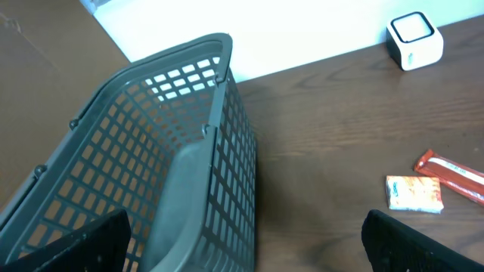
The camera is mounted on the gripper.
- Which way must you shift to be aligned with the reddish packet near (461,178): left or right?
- Should be right.
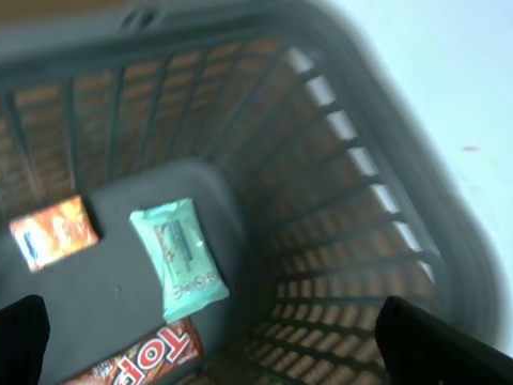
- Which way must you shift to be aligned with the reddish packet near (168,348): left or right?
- Should be left.
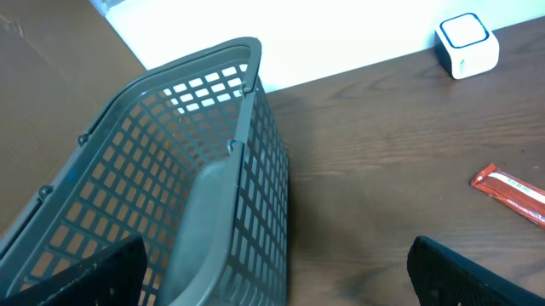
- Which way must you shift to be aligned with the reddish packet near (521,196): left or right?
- Should be right.
